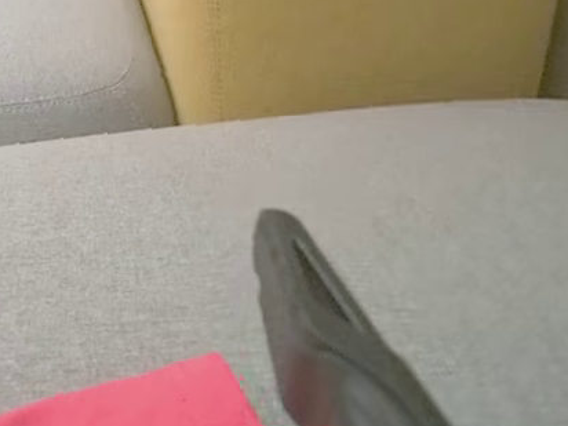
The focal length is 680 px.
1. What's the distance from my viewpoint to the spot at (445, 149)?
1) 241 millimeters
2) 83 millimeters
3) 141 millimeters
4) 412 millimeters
4
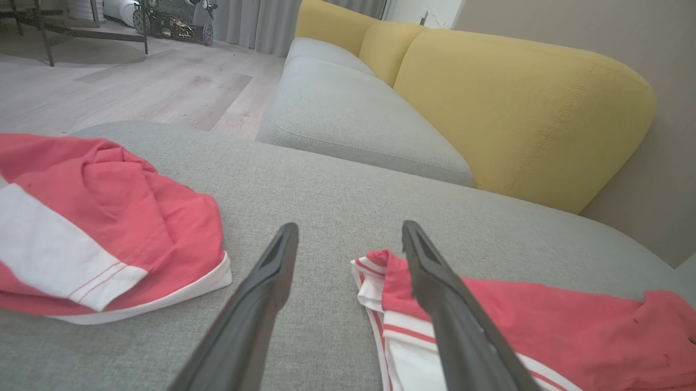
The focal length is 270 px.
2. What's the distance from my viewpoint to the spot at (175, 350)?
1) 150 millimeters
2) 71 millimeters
1
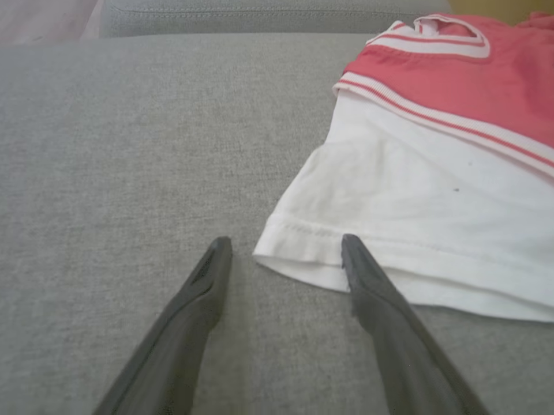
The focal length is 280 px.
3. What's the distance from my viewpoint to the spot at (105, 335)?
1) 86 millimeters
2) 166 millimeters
1
